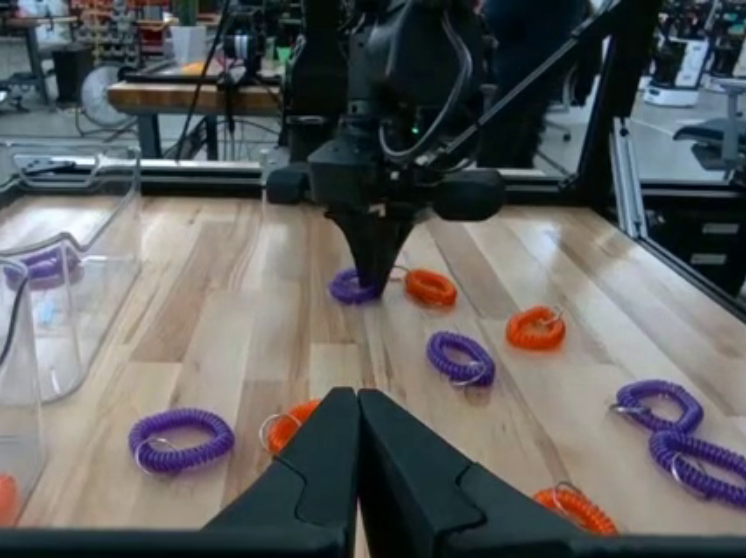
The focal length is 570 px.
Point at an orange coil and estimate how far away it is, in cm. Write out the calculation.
Pixel: (536, 326)
Edges: (506, 327), (564, 327)
Span in pixels = 564 - 506 = 58 px
Real span ≈ 4.3 cm
Depth = focal length · real span / span in pixels = 570 · 4.3 / 58 = 42.3 cm
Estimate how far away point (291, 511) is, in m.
0.06
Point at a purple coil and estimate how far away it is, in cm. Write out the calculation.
Pixel: (158, 460)
Edges: (131, 452), (226, 426)
Span in pixels = √((226 - 131)² + (452 - 426)²) = 98 px
Real span ≈ 5.2 cm
Depth = focal length · real span / span in pixels = 570 · 5.2 / 98 = 30.2 cm
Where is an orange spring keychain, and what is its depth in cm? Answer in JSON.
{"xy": [591, 516], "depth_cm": 26.5}
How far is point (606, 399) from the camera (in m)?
0.36
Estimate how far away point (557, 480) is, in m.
0.30
